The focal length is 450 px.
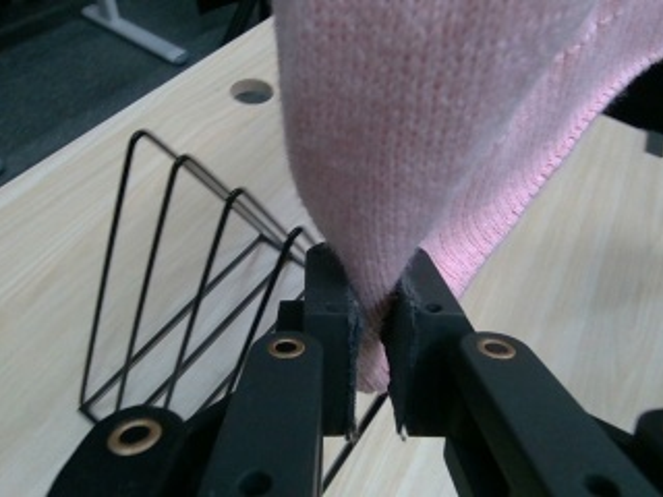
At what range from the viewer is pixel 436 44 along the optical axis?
0.200 feet

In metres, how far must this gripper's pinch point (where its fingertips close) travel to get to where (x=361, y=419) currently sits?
0.23

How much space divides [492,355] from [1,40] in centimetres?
219.0

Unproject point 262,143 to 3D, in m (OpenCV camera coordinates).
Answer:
(-0.073, -0.110, 0.473)

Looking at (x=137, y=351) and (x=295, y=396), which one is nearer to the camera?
(x=295, y=396)

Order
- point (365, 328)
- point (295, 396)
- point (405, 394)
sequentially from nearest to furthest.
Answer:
point (295, 396) → point (405, 394) → point (365, 328)

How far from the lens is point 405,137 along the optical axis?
0.232ft

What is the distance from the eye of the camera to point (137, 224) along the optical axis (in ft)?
1.29

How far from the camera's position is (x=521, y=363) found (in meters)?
0.07

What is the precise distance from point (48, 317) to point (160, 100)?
0.27m

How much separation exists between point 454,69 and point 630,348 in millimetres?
406

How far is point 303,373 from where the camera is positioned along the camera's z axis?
66 mm

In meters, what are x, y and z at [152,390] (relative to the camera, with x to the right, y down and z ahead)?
(-0.126, 0.100, 0.313)

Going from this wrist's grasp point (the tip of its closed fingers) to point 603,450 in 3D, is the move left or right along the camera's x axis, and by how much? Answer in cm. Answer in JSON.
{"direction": "right", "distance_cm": 2.4}

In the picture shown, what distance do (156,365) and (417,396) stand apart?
28.7cm

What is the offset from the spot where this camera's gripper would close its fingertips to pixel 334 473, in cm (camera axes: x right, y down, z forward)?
(-0.6, 14.0, 18.0)

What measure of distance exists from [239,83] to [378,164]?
1.644 feet

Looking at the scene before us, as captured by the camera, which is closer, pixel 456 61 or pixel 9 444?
pixel 456 61

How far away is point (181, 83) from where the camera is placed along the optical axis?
515mm

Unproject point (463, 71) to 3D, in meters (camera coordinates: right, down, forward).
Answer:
(0.018, -0.025, 0.063)

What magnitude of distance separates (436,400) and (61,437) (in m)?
0.30

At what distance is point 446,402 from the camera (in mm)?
81

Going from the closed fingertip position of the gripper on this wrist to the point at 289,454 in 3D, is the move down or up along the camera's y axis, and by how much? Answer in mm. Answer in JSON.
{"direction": "down", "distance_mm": 16}

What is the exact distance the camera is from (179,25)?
6.121 ft

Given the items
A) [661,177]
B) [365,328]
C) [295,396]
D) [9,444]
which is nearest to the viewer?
[295,396]

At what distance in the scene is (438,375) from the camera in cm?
8.1
